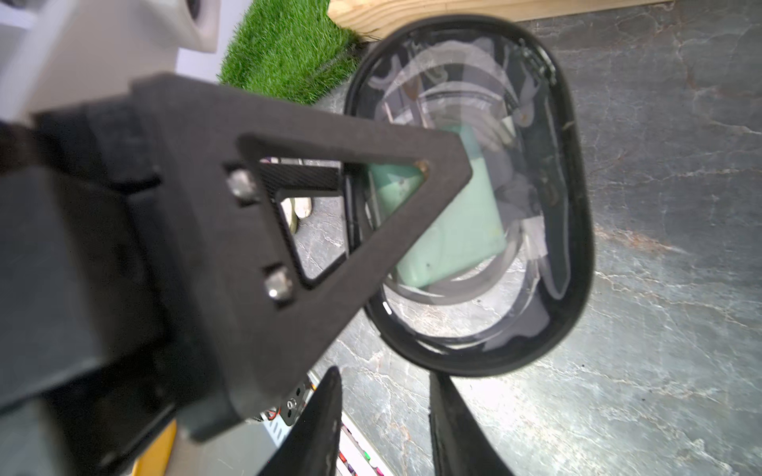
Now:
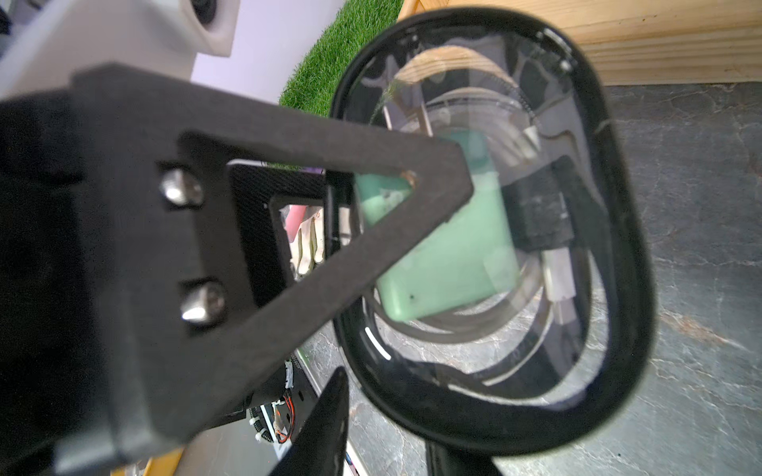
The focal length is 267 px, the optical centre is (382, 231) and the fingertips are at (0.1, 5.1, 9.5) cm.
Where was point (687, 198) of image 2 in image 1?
[634, 121]
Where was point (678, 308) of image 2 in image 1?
[629, 225]
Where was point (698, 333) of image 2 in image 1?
[646, 245]
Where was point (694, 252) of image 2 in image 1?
[641, 171]
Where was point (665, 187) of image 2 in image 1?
[614, 112]
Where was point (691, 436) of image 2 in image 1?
[642, 337]
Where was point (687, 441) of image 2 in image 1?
[638, 342]
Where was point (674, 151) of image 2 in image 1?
[621, 76]
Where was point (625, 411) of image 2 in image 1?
[586, 327]
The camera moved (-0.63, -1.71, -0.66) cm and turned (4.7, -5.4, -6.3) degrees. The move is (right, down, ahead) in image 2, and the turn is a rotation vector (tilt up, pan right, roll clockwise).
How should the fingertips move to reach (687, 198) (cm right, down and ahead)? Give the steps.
Same point in image 1: (634, 121)
Lens distortion: small, but non-square pixels can throw off triangulation
Estimated depth ≈ 19.3 cm
Right of the camera ≈ 22.1 cm
Down from the camera ≈ -2.2 cm
From the fingertips = (right, down, depth) - fingertips = (22.1, -2.2, 19.3) - (0.1, 5.1, 9.5) = (22.0, -7.3, 9.8) cm
Between the fingers? no
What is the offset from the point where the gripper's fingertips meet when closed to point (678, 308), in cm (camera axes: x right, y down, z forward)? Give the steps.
Same point in image 1: (629, 225)
Lens distortion: small, but non-square pixels can throw off triangulation
Estimated depth ≈ 18.5 cm
Right of the camera ≈ 20.6 cm
Down from the camera ≈ 5.0 cm
From the fingertips = (right, down, depth) - fingertips = (20.6, 5.0, 18.5) - (0.1, 5.1, 9.5) = (20.5, -0.1, 9.0) cm
Between the fingers? no
